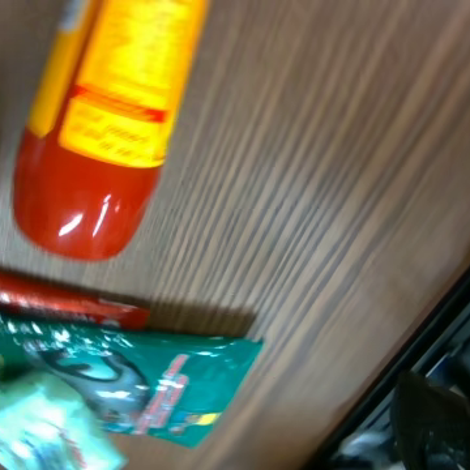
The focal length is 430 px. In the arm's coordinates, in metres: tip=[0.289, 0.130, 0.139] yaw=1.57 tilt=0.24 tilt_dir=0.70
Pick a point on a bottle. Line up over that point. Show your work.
Bottle: at (92, 154)
Spot straight below the gripper: (153, 187)
Error right in the picture ≈ -0.022 m
Error up in the picture ≈ 0.019 m
Picture right, in the arm's axes = (cos(yaw), sin(yaw)) = (cos(1.57), sin(1.57)) = (0.001, 1.000)
Picture up, in the arm's axes = (-sin(yaw), cos(yaw)) = (-1.000, 0.001)
Move = error right * picture right + error up * picture up = -0.022 * (0.001, 1.000) + 0.019 * (-1.000, 0.001) = (-0.019, -0.022) m
New position = tip + move = (0.289, 0.130) + (-0.019, -0.022) = (0.270, 0.108) m
Distance to move = sqrt((-0.019)^2 + (-0.022)^2) = 0.029 m
Lined up before the move (within 0.02 m)? 0.029 >= 0.02, so no
